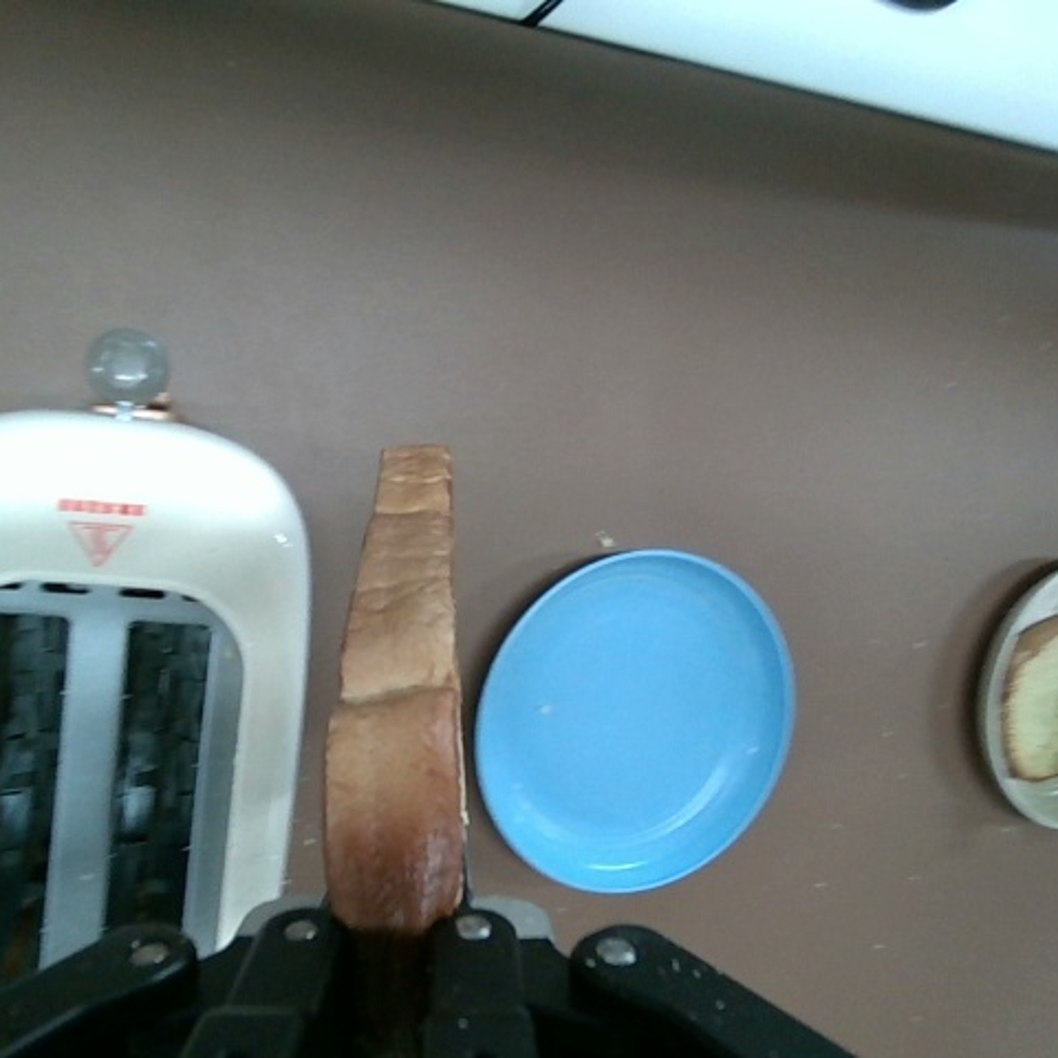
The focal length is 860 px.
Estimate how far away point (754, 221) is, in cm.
49.7
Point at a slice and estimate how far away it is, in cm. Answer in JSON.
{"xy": [1043, 743], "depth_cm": 58.8}
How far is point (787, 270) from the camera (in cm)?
50.8
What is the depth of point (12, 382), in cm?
38.2
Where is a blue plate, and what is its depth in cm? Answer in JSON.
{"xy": [633, 732], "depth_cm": 50.0}
